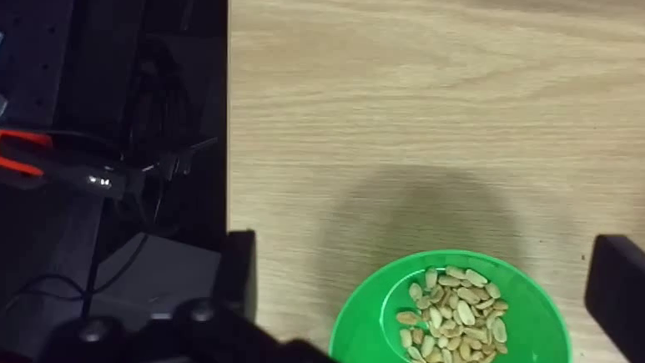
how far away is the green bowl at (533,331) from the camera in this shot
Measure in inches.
It's about 17.0 inches away.
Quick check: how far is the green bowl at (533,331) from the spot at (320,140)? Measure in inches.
My estimate is 8.0 inches.
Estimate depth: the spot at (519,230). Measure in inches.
17.8 inches.
